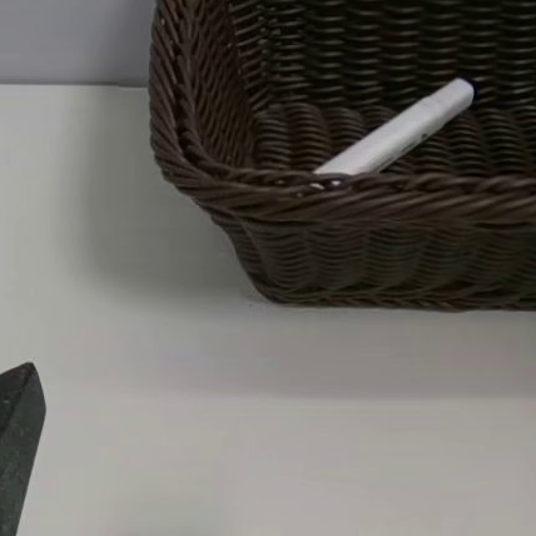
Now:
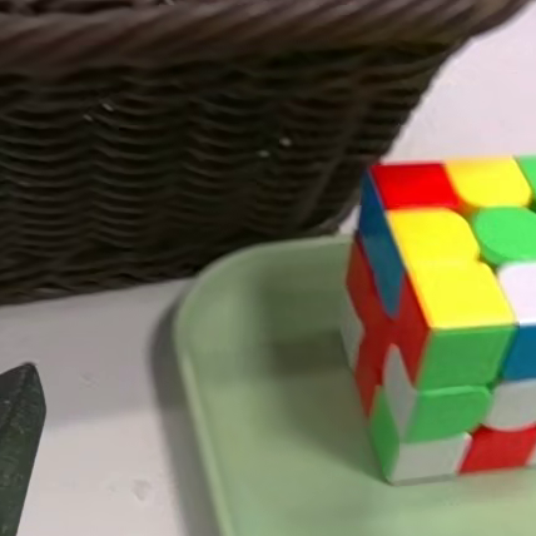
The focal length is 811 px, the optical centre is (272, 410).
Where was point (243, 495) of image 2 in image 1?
out of view
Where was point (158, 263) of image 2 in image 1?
out of view
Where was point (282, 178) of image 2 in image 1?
out of view
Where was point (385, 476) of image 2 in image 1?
out of view
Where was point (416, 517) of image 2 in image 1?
out of view
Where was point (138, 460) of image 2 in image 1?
out of view
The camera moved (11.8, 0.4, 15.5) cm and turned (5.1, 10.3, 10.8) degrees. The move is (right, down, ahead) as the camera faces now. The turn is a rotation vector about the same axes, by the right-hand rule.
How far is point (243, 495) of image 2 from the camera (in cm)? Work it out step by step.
Same point in image 1: out of view, so can't triangulate
Estimated depth ~ 20.2 cm
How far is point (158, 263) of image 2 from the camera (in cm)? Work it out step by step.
Same point in image 1: out of view, so can't triangulate
Estimated depth ~ 23.7 cm
